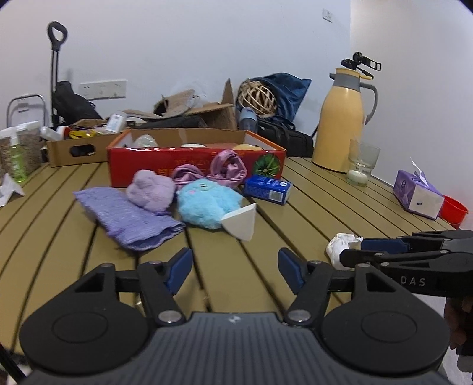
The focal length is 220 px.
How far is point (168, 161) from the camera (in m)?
0.341
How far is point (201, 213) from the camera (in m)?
0.258
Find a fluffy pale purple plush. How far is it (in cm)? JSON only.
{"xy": [150, 191], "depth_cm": 24.8}
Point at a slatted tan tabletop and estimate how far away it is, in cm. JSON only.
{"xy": [310, 207], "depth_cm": 35.5}
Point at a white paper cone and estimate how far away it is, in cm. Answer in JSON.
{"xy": [241, 222], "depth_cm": 25.2}
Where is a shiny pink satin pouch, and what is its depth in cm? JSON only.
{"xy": [218, 170], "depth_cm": 34.2}
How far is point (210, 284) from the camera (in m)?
0.188
